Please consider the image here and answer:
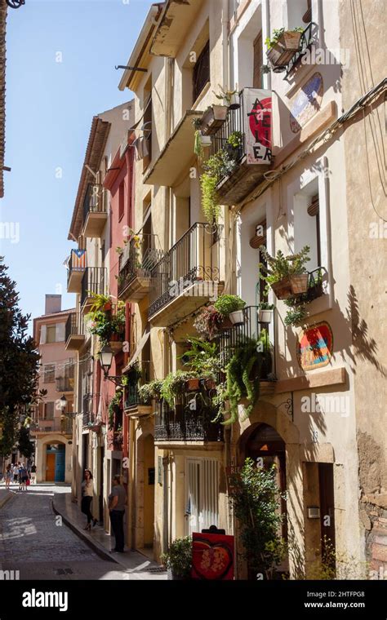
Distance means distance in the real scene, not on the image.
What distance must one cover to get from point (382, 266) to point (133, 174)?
14.7 metres

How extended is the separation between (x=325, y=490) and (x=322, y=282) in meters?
2.56

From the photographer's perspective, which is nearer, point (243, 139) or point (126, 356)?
point (243, 139)

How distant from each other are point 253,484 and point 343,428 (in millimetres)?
1980

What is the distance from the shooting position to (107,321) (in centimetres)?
2181

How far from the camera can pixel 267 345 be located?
34.8 ft

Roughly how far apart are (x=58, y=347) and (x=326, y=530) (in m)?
54.8

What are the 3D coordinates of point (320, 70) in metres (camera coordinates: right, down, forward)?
(1.58, -2.99, 9.45)

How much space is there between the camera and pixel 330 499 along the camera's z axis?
9156 millimetres

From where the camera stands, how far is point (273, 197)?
10773 mm

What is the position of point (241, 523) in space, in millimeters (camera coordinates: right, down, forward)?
(623, 2787, 9883)

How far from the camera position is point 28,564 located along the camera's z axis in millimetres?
15688

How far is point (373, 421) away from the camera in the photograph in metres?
7.75

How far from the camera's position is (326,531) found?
9.21 metres

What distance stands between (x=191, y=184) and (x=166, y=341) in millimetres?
3373

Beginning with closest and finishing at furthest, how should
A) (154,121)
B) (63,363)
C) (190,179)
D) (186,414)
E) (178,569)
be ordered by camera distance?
(178,569) → (186,414) → (190,179) → (154,121) → (63,363)

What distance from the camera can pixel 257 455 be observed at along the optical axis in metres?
11.5

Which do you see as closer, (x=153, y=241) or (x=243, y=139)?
(x=243, y=139)

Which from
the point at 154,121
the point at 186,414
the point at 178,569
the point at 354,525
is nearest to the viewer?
the point at 354,525

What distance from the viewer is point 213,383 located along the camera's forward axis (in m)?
12.0

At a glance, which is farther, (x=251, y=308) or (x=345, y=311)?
(x=251, y=308)

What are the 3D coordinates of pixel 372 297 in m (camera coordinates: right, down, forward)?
(1.87, -0.13, 7.91)

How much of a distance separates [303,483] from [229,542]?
1.27m
